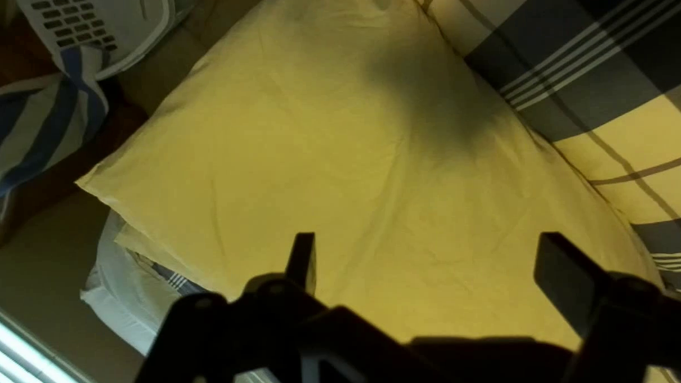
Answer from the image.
Prompt: Along the viewing direction, how far away is the point at (553, 254)?
Response: ~0.146 meters

Prompt: the depth at the point at (676, 112)?
Response: ~0.405 meters

Prompt: Which sits further from the lens, the point at (668, 198) or the point at (121, 188)?
Response: The point at (121, 188)

Prompt: the camera and the point at (454, 317) less than 0.8 meters apart?
Response: Yes

